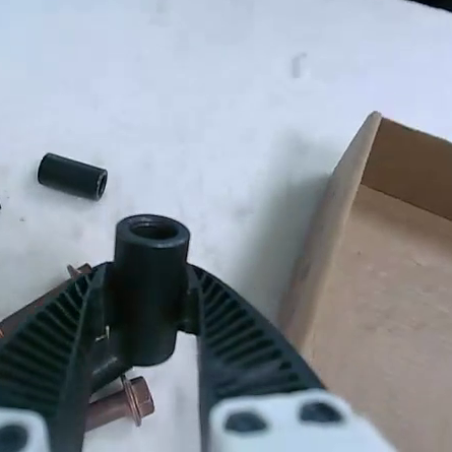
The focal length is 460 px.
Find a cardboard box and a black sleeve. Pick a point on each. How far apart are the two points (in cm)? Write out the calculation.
Cardboard box: pixel (401, 301), depth ≈ 23.4 cm
Black sleeve: pixel (150, 269), depth ≈ 11.8 cm
Difference in the image plane ≈ 12.8 cm
Depth difference = 23.4 - 11.8 = 11.6 cm
Total distance = √(difference in the image plane² + depth difference²) = √(12.8² + 11.6²) = 17.3 cm
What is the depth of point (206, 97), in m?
0.312
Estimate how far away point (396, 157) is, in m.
0.246
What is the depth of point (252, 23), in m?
0.360
